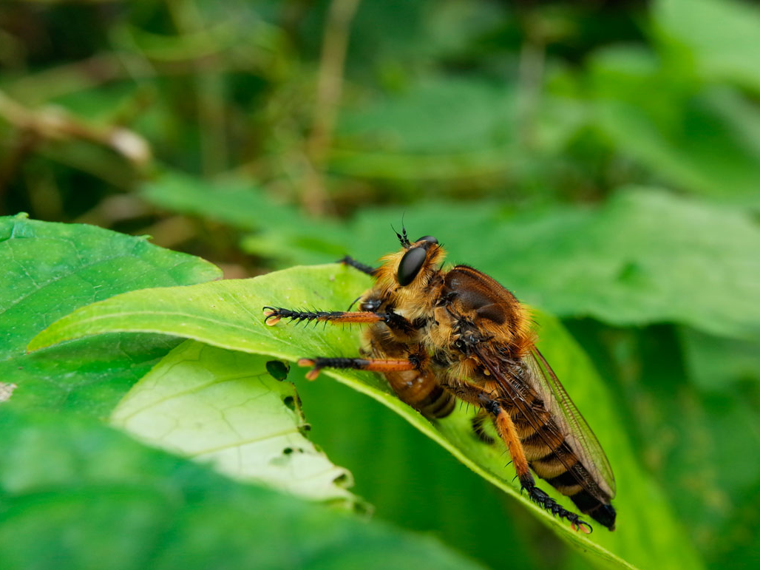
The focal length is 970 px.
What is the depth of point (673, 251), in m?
0.097
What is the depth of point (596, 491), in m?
0.068
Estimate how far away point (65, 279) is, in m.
0.056
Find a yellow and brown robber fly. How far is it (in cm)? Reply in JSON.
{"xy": [475, 367], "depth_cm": 7.4}
